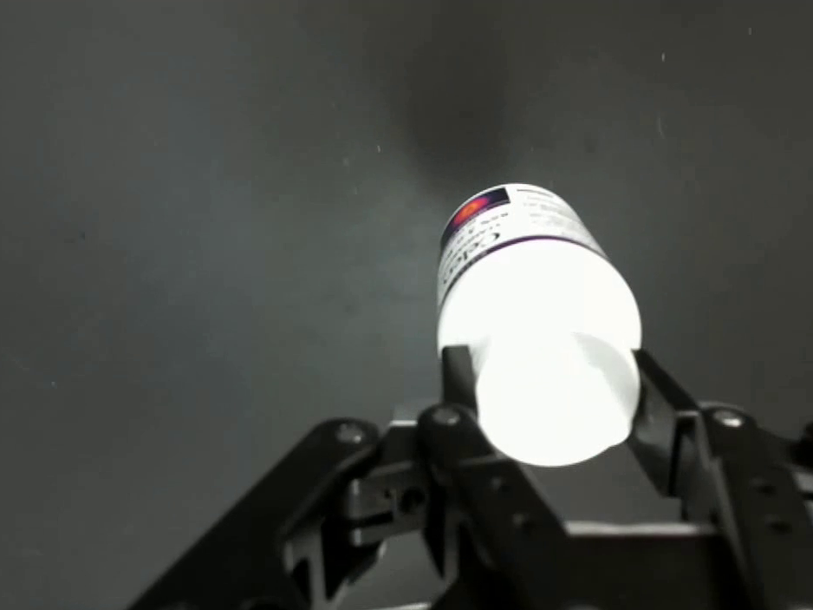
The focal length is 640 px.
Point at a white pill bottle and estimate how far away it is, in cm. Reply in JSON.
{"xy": [537, 302], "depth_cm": 15.9}
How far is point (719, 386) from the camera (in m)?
0.405
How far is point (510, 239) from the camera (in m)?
0.177
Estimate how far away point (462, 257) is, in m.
0.187
